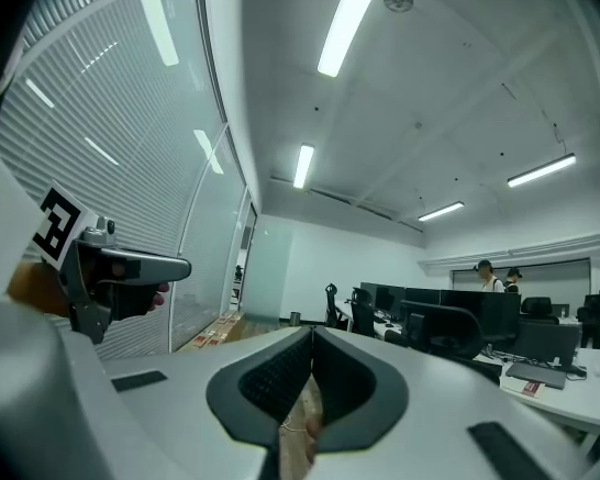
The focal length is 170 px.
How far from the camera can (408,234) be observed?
480.1 cm

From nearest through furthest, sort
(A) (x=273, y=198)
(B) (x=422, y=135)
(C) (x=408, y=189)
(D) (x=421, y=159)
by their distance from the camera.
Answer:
1. (B) (x=422, y=135)
2. (D) (x=421, y=159)
3. (C) (x=408, y=189)
4. (A) (x=273, y=198)

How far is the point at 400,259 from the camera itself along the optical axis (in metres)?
4.501

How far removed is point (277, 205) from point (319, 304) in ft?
8.969

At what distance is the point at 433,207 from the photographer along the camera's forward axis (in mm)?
3698

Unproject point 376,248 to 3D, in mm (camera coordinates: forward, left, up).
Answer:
(4468, -2196, -246)

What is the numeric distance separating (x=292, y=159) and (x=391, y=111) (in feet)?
7.482

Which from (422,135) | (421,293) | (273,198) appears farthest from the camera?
(273,198)

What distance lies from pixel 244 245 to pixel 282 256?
0.934 meters

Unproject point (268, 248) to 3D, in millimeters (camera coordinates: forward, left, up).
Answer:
(3914, 743, -206)

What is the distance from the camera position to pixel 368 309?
1.453 metres

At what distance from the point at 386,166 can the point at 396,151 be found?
0.498 metres

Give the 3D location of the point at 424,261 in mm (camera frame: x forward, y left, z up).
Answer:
(4306, -3862, -667)

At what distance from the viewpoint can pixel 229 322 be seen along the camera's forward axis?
77.95 inches

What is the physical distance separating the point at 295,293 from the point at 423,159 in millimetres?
3973

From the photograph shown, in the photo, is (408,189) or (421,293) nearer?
(421,293)

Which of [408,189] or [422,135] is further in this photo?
[408,189]

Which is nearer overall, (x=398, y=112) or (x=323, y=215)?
(x=398, y=112)

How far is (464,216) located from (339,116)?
4144 millimetres

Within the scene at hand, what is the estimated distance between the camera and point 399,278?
14.249 ft

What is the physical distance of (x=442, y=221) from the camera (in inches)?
158.62

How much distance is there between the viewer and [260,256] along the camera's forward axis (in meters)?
3.828

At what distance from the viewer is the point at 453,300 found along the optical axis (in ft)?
2.999
